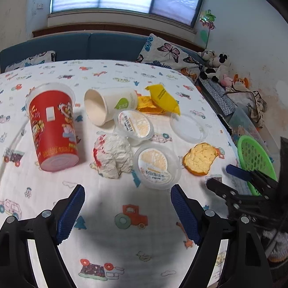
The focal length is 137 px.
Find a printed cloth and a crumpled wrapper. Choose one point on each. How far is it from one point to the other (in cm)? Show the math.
Printed cloth: at (105, 210), depth ≈ 16.5 cm
Crumpled wrapper: at (113, 155), depth ≈ 16.5 cm
Offset across the image ≈ 7.4 cm
Depth offset = 16.5 − 16.5 = 0.0 cm
Total distance = √(offset across the image² + depth offset²) = √(7.4² + 0.0²) = 7.4 cm
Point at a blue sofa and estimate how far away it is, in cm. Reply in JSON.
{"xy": [83, 46], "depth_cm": 89.7}
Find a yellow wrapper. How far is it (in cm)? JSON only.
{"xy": [162, 97], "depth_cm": 24.4}
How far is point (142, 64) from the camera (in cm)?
48.7
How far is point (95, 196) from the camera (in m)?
0.174
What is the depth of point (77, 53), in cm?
92.9
